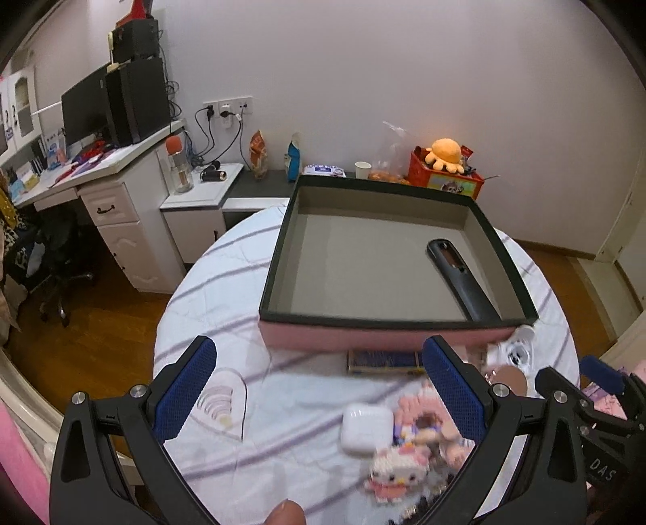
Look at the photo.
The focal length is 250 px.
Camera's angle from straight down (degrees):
45
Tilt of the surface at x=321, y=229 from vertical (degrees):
88
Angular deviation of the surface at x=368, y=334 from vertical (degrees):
4
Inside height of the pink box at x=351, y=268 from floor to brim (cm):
5.1
